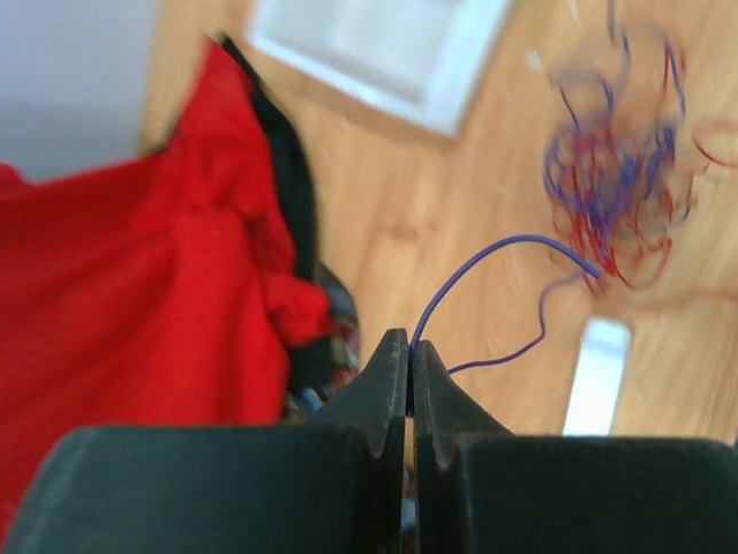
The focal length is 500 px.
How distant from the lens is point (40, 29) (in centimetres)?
54.2

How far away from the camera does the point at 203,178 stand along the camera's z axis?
523 mm

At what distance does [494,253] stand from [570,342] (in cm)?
8.8

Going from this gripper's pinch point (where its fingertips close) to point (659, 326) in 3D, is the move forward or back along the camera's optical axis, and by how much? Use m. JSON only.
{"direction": "forward", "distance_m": 0.167}

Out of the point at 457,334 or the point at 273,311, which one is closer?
the point at 457,334

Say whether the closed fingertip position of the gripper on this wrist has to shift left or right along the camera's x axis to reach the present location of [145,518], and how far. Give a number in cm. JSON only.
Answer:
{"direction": "left", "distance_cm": 2.7}

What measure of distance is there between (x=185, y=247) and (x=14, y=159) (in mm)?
254

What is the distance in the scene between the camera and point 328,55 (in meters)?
0.458

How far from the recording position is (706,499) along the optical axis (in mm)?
30

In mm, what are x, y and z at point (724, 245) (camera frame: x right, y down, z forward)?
(221, -20, 289)

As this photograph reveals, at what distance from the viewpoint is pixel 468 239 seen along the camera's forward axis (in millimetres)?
395

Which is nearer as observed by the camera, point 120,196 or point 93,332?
point 93,332

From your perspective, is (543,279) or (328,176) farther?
(328,176)

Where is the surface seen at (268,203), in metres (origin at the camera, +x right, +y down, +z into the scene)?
(-0.097, -0.071, 0.495)

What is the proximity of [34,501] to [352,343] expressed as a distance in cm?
43.4

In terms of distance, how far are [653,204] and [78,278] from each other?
0.467m

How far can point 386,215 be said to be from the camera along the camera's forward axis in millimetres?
440

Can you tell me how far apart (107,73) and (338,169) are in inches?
13.23

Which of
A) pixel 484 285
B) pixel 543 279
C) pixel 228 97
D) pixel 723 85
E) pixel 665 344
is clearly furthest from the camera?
pixel 228 97

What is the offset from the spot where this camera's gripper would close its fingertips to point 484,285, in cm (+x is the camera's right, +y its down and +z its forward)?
(8.0, -1.3, 24.1)

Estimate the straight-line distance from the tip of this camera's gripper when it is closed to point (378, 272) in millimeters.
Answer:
304

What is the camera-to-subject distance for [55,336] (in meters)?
0.421

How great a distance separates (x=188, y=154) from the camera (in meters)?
0.551

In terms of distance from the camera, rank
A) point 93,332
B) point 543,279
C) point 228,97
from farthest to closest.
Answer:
point 228,97
point 93,332
point 543,279

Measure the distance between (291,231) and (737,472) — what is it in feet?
1.573

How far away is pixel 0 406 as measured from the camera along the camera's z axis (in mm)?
373

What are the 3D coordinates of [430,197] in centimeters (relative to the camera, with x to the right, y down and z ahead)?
(5.2, -6.5, 41.2)
